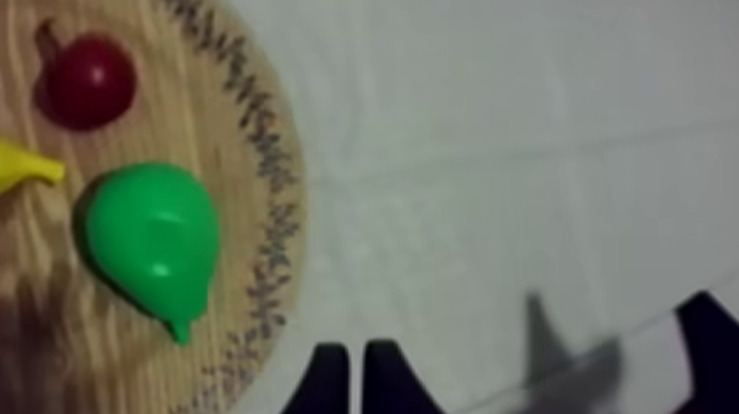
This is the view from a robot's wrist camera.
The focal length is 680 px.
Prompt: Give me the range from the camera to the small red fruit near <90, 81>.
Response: 32.2 centimetres.

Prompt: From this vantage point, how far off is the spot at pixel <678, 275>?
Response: 64.2 centimetres.

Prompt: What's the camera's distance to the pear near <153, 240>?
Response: 31.4 centimetres.

